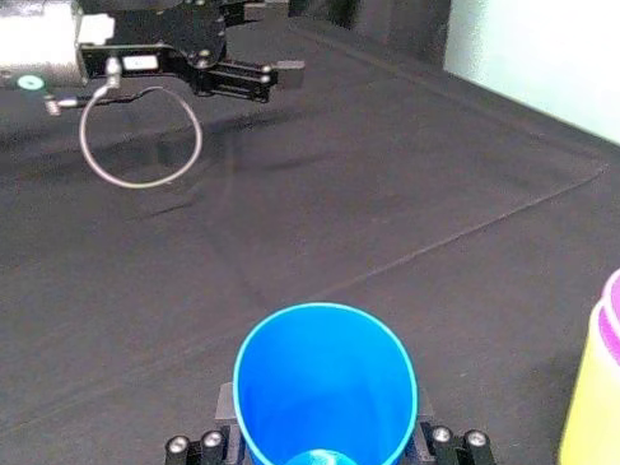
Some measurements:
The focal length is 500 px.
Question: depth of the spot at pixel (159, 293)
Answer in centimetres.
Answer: 31.2

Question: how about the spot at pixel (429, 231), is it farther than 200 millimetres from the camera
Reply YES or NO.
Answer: YES.

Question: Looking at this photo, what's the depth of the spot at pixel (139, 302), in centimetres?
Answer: 30.6

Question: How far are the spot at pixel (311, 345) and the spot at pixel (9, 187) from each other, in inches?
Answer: 14.4

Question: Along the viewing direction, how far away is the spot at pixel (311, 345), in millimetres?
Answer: 181

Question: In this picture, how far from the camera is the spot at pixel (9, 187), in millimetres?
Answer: 423

